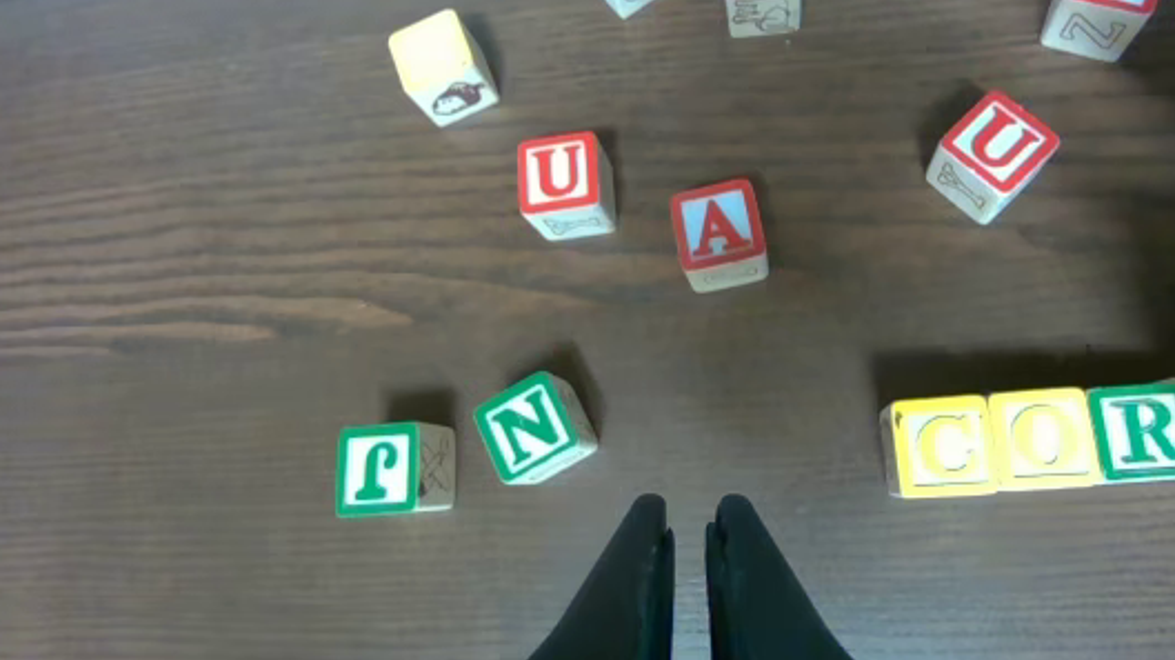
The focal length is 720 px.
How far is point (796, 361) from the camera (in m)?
0.269
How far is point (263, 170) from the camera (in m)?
0.324
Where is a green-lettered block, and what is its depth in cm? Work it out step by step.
Location: (536, 434)
Endpoints: (513, 387), (556, 472)
Apparent size = sqrt((556 - 513)**2 + (472 - 387)**2) = 95 px
True size ~ 3.3 cm
Depth = focal length * true size / apparent size = 720 * 3.3 / 95 = 25.0 cm
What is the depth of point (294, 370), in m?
0.295
